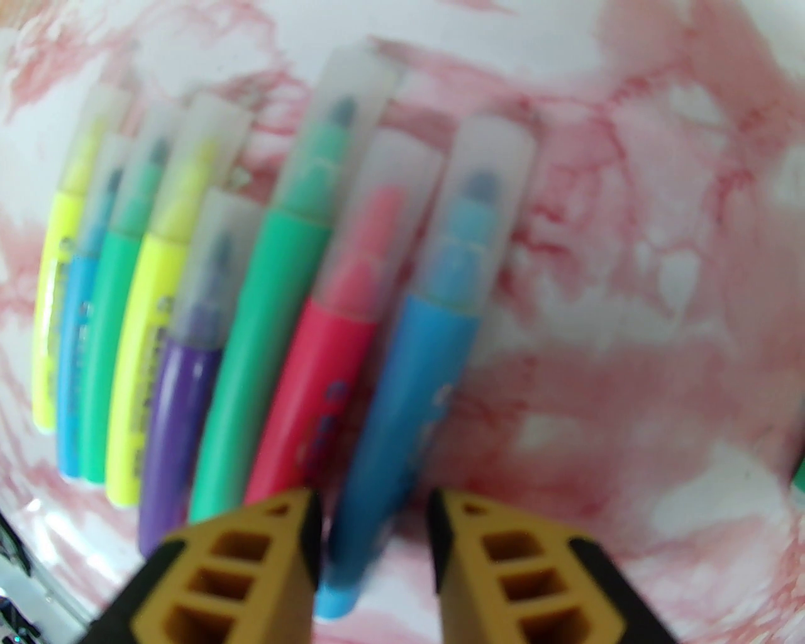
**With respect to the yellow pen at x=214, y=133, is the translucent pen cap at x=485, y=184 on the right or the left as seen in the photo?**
Right

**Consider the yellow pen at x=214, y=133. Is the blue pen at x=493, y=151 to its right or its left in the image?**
Right

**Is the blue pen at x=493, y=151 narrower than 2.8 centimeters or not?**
Yes

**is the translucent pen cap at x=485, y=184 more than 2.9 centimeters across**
No

